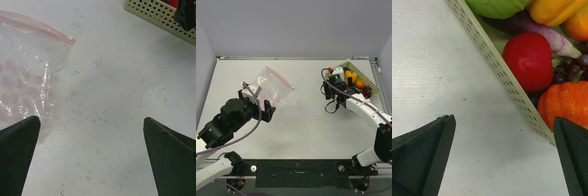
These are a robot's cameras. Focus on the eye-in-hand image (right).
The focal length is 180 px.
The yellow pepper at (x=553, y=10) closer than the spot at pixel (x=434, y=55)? yes
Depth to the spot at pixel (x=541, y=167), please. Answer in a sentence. Its depth is about 0.306 metres.
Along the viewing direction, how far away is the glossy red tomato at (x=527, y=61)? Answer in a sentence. The glossy red tomato at (x=527, y=61) sits about 0.212 metres away.
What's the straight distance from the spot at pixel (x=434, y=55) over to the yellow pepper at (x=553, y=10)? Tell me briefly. 0.170 metres or so.
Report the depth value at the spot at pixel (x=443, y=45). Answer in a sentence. I'd say 0.261 metres.
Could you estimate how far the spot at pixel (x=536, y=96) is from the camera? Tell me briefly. 0.250 metres.
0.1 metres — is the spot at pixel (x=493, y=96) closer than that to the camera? no
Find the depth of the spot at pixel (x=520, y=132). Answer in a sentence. The spot at pixel (x=520, y=132) sits about 0.294 metres away.
